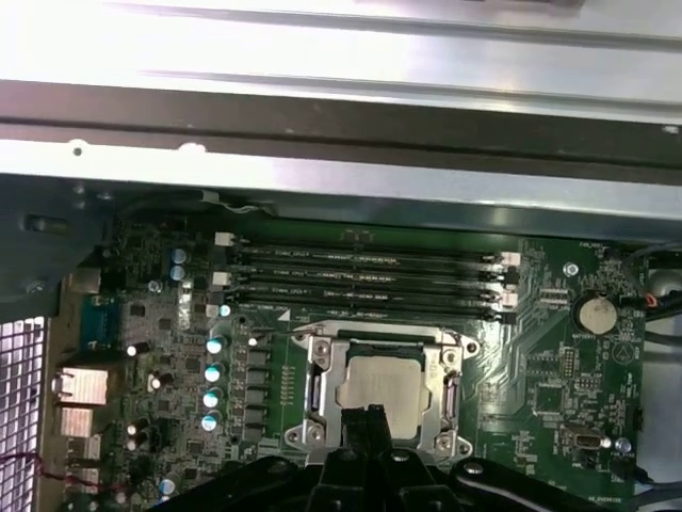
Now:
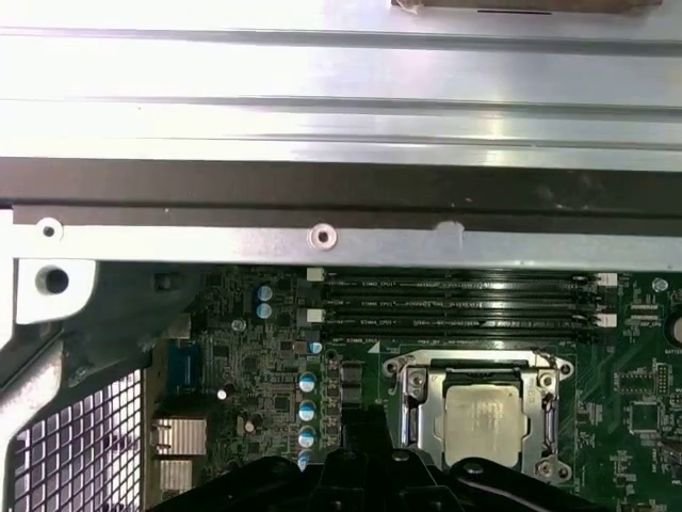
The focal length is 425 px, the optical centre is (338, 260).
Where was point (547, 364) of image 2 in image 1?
[452, 341]
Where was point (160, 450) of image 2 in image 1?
[62, 397]
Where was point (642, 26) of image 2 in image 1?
[574, 16]
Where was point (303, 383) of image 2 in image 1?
[210, 344]
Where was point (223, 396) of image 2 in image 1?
[133, 352]
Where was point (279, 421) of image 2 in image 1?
[189, 382]
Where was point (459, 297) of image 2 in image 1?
[369, 270]
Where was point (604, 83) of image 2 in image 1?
[535, 71]
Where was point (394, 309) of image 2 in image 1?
[305, 279]
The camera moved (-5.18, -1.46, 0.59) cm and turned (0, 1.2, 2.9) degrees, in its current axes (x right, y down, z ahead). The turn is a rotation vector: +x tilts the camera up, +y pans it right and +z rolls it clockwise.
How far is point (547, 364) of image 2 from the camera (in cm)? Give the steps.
In image 1: (452, 341)
Lens distortion: small
Corrected for the turn = (452, 341) rotated by (0, -1.2, -2.9) degrees = (446, 335)
Disparity in x = 446 − 547 = -101 px
Pixels from centre = 446 − 338 = 108 px
Depth = (focal length × move right − pixels from centre × move ahead) ÷ disparity = (425 × (-5.18) − 108 × 0.59) ÷ (-101) = (-2201.5 − 63.72) ÷ (-101) = -2265.22 ÷ (-101) = 22.4 cm
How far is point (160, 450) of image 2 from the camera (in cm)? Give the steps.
In image 1: (62, 397)
Lens distortion: small
Corrected for the turn = (62, 397) rotated by (0, -1.2, -2.9) degrees = (57, 413)
Disparity in x = 57 − 160 = -103 px
Pixels from centre = 57 − 338 = -281 px
Depth = (focal length × move right − pixels from centre × move ahead) ÷ disparity = (425 × (-5.18) − (-281) × 0.59) ÷ (-103) = (-2201.5 − (-165.79)) ÷ (-103) = -2035.71 ÷ (-103) = 19.8 cm
